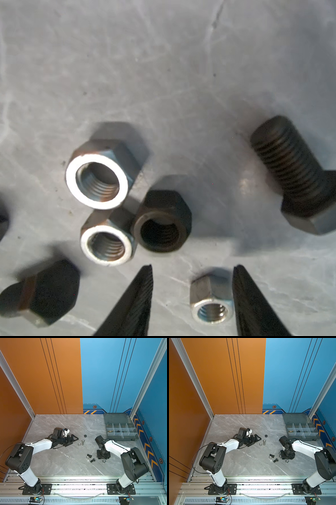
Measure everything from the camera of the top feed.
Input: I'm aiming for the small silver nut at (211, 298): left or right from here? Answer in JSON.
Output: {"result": "right"}
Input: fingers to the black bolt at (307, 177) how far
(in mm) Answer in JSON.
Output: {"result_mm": 68}
